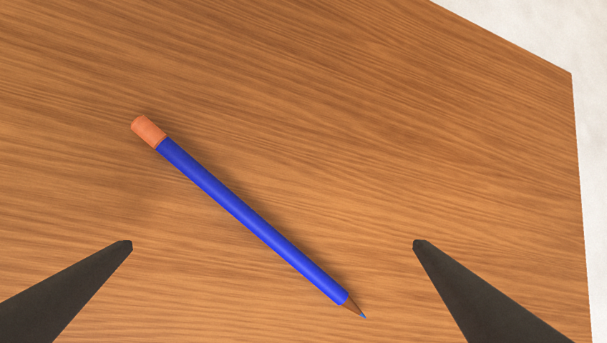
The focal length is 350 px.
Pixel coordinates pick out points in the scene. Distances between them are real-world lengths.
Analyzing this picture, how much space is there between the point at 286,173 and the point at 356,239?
0.050 meters

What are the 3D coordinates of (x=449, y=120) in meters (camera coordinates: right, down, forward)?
(0.095, -0.033, 0.228)

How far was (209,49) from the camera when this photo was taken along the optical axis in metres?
0.173

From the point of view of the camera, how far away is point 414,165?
0.686 ft

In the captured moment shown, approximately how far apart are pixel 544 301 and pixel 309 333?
0.167m

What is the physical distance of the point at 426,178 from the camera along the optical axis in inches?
8.29

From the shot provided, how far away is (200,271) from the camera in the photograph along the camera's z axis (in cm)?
15.0

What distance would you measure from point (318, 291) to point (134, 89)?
12.5cm

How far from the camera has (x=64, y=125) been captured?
142 millimetres

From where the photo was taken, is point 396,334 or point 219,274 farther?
point 396,334

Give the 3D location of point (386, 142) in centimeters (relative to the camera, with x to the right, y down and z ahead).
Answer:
(4.8, -1.7, 20.4)

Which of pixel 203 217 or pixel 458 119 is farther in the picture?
pixel 458 119

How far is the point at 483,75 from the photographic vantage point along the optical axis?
25.1cm

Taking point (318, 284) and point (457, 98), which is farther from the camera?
point (457, 98)

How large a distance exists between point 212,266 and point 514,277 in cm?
18.7

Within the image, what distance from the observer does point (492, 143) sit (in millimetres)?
240

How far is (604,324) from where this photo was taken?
0.823ft

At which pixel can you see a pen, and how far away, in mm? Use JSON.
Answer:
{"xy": [242, 211], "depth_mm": 155}
